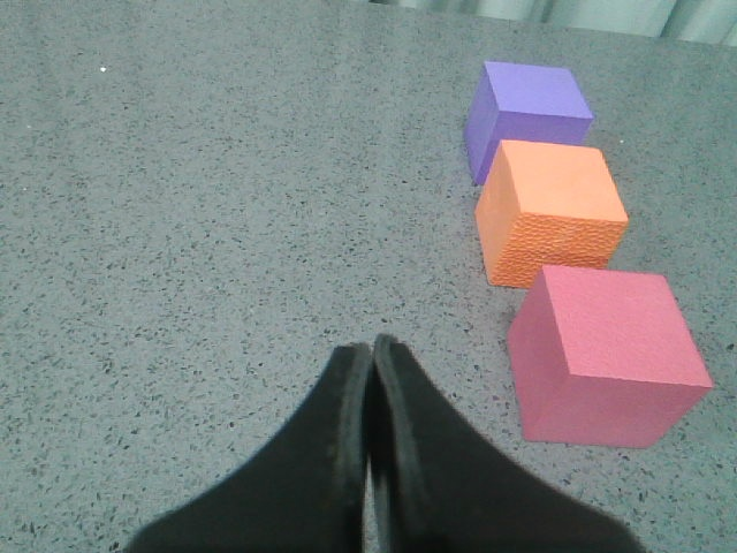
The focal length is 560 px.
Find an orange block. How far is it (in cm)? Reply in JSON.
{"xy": [548, 210], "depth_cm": 29.0}
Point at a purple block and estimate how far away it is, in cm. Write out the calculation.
Location: (523, 103)
Opposite edges: (465, 130), (576, 84)
Size in pixels = sqrt((576 - 465)^2 + (130 - 84)^2) = 120 px
Real size ≈ 8.0 cm
Depth = focal length * real size / size in pixels = 560 * 8.0 / 120 = 37.3 cm
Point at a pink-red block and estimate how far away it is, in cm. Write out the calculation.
Location: (607, 365)
Opposite edges: (509, 351), (702, 363)
Size in pixels = sqrt((702 - 509)^2 + (363 - 351)^2) = 193 px
Real size ≈ 8.6 cm
Depth = focal length * real size / size in pixels = 560 * 8.6 / 193 = 25.0 cm
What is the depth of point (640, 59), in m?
0.554
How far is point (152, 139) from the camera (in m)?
0.385
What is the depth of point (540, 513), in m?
0.063
